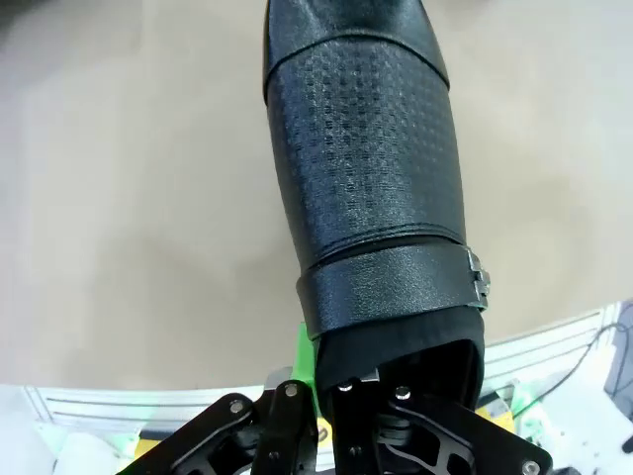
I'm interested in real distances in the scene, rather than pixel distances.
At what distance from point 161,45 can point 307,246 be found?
189mm

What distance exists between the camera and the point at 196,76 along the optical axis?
212 millimetres

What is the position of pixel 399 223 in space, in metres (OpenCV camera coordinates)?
(0.025, -0.006, 0.112)

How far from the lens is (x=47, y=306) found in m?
0.250

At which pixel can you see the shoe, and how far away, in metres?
(366, 178), 0.114 metres

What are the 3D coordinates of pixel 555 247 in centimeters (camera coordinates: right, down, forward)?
(21.0, 0.5, 27.2)

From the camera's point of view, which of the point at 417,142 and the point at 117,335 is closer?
the point at 417,142

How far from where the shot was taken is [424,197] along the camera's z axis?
0.381 feet

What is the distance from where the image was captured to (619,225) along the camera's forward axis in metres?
0.272

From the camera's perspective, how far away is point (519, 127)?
0.238 m

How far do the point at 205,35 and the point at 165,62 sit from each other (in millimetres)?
33

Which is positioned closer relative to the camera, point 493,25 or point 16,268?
point 493,25

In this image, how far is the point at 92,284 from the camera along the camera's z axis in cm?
24.9

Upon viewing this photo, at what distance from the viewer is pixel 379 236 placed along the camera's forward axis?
0.111 metres

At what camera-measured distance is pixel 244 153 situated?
0.231 m

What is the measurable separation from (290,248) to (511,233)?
0.178m

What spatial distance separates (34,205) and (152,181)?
4.59 inches
